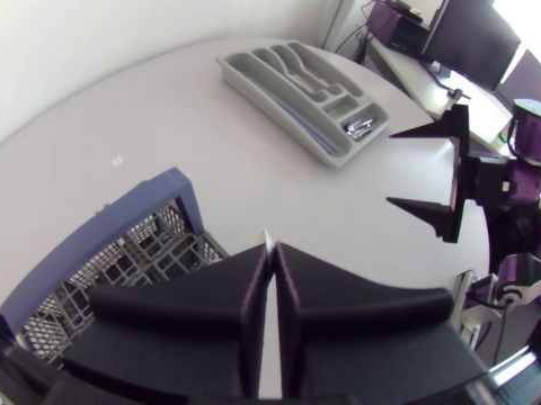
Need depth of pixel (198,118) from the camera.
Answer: Approx. 46.0 centimeters.
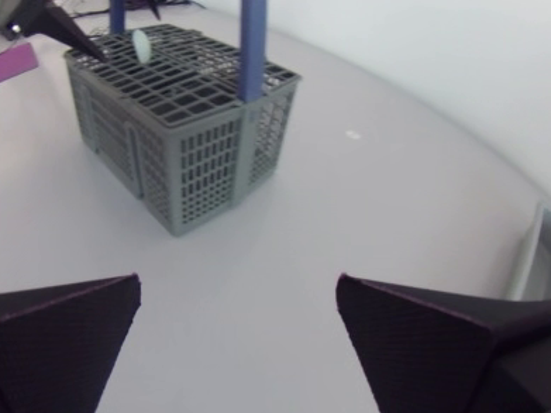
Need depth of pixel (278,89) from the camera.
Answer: Approx. 25.3 centimeters.
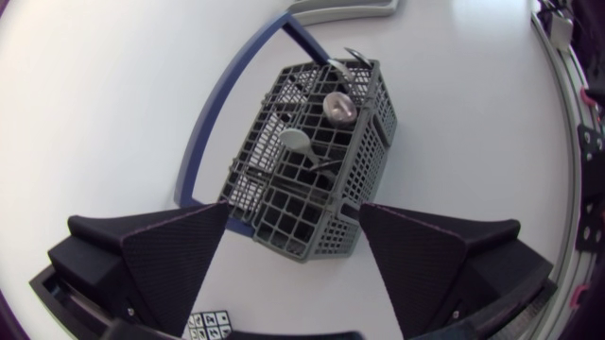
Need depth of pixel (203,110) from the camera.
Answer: Approx. 15.5 centimeters.
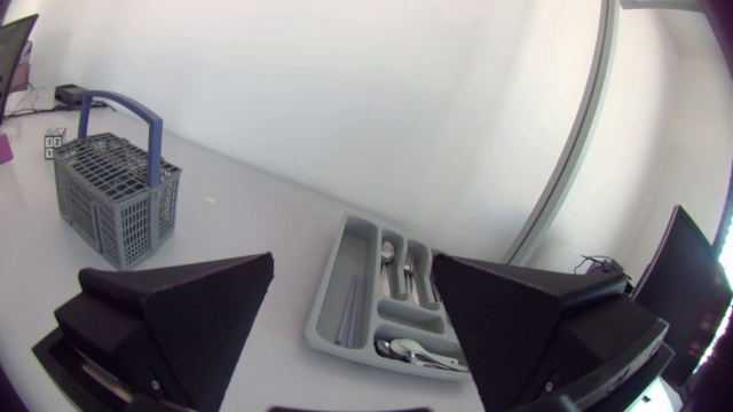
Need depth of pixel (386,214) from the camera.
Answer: Approx. 82.8 centimeters.
